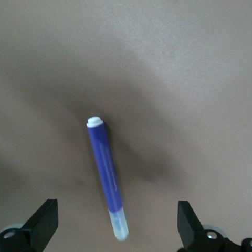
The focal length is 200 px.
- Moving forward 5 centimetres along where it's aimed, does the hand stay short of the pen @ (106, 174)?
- No
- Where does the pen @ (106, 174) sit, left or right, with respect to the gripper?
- Left
